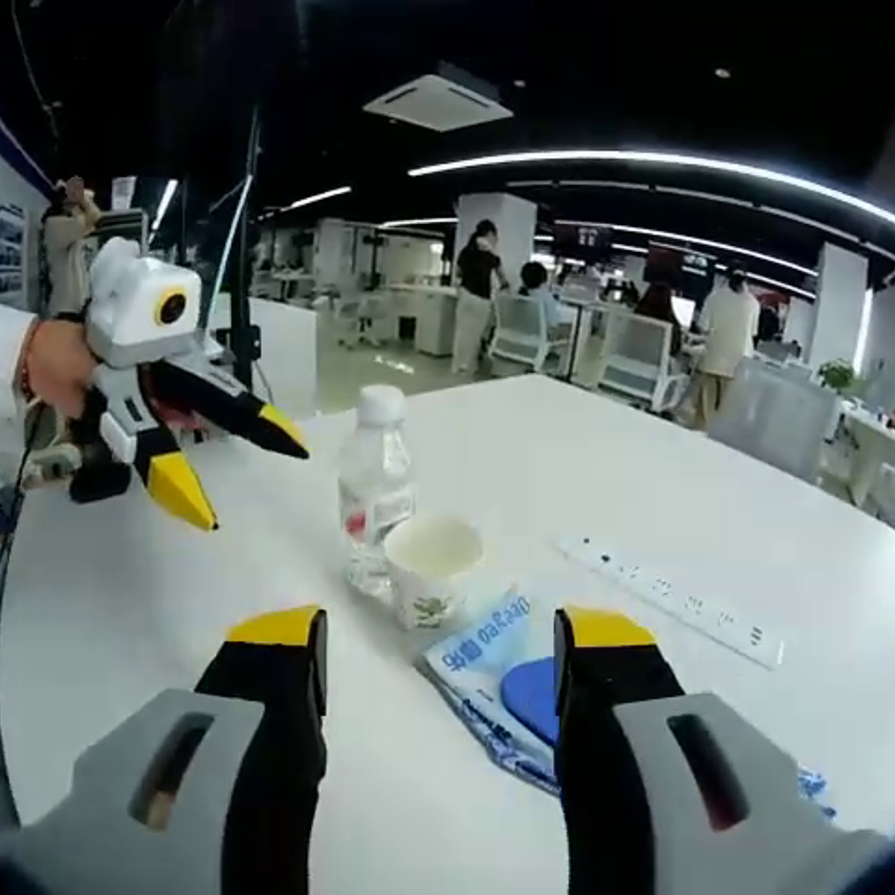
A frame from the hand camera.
From this camera angle, which side of the white power strip should you search to find the paper cup: right or left?
left
Reading across the image the way English is read, which one comes earlier, the white power strip or the bottle at (375, 457)?
the bottle
